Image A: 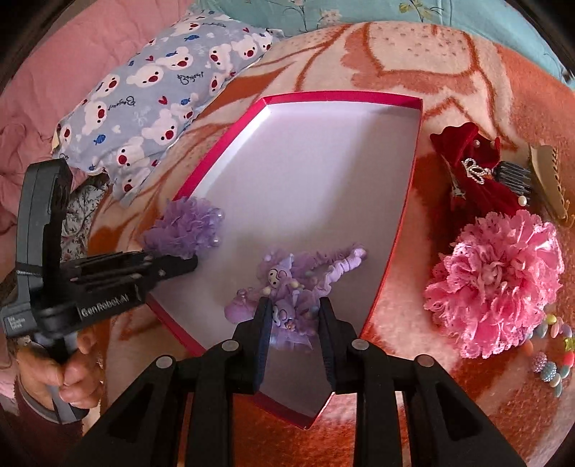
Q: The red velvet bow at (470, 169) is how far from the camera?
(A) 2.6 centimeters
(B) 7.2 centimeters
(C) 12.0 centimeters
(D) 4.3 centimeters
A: (C)
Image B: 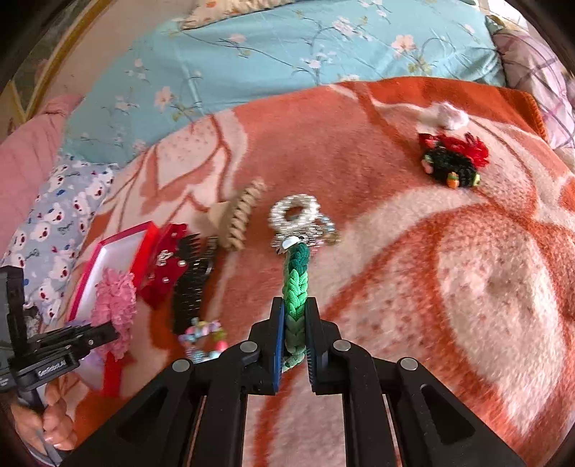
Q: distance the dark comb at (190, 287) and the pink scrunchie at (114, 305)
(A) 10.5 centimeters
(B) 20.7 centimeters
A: (A)
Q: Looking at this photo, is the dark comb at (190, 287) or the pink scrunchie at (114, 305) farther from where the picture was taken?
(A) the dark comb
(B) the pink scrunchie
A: (A)
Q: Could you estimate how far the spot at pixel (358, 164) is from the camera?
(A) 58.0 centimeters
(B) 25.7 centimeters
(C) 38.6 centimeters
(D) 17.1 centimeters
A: (B)
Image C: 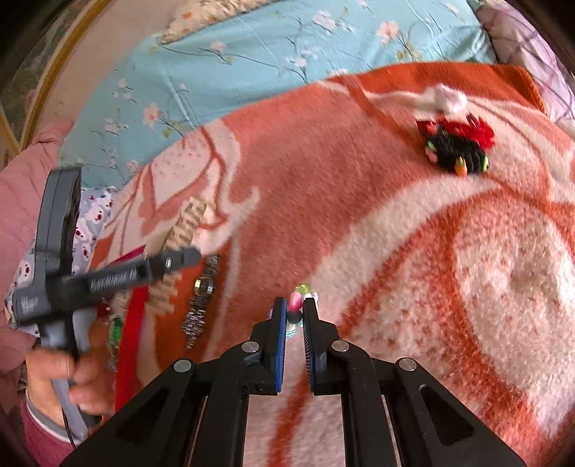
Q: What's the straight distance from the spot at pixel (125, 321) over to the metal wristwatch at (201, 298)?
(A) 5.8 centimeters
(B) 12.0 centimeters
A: (B)
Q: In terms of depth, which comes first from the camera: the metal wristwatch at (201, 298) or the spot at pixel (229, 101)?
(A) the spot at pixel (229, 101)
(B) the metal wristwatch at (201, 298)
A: (B)
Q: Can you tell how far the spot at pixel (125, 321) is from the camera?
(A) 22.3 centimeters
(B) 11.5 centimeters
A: (A)
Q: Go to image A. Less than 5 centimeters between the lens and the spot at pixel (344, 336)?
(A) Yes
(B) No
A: (B)
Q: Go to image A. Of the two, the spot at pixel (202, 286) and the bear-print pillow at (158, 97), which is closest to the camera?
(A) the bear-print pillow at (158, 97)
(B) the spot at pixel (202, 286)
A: (B)
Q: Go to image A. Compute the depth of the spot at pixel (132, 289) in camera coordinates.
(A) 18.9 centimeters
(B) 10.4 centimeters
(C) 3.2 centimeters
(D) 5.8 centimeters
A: (B)
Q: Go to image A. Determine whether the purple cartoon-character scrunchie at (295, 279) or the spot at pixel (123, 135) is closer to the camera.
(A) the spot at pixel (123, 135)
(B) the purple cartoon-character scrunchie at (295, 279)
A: (B)
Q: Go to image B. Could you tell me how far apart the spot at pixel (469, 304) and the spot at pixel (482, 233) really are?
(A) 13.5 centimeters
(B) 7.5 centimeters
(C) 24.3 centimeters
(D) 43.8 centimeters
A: (B)
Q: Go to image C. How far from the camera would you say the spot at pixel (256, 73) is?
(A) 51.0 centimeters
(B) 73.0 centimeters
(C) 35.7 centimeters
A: (C)
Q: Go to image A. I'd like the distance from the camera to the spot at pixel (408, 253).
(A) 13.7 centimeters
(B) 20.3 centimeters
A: (A)
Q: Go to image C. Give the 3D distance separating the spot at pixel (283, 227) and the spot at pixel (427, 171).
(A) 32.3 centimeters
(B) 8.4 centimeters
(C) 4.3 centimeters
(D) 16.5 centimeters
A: (D)
